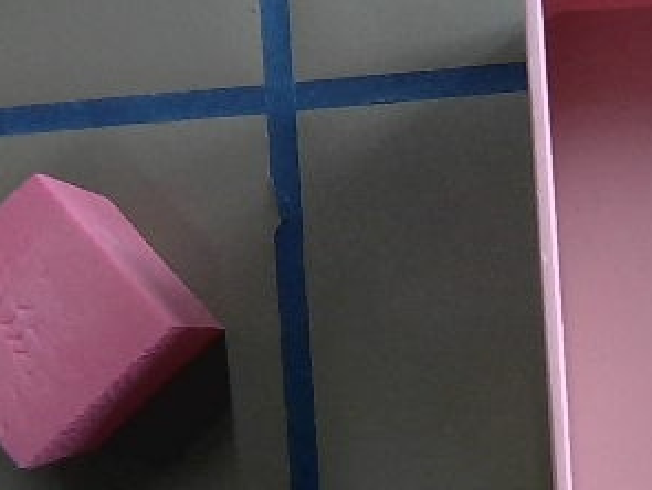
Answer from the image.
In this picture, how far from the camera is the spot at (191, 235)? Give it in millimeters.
approx. 361 mm
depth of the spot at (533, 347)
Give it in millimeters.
approx. 342 mm
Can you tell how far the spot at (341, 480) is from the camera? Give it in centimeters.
approx. 34.9 cm
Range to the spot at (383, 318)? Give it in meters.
approx. 0.350 m
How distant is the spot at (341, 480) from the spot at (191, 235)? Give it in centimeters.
approx. 10.0 cm
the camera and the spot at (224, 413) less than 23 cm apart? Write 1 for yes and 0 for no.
0
